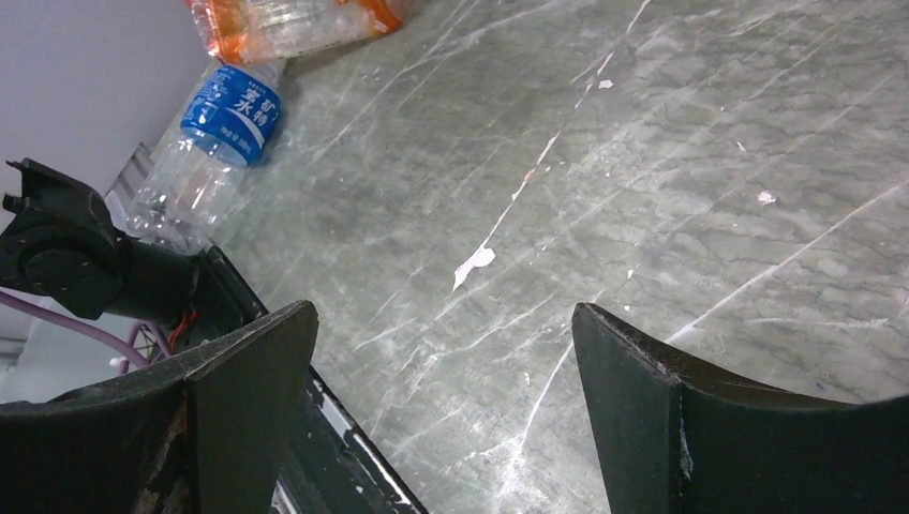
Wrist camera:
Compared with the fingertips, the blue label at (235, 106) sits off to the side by 19.5 centimetres left.
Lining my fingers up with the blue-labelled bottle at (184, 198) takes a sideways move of 27.7 centimetres left.
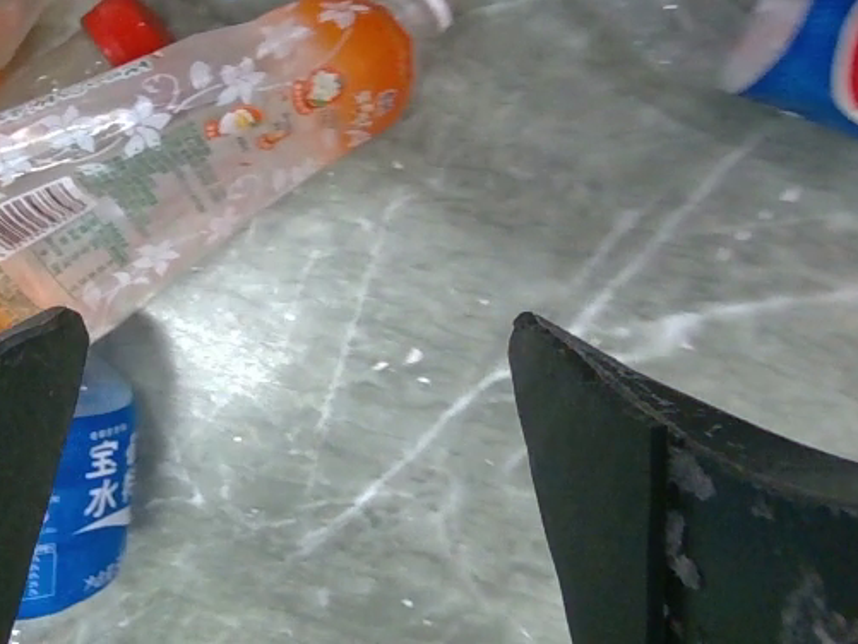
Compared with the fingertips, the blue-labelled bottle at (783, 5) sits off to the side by 13.3 centimetres right.
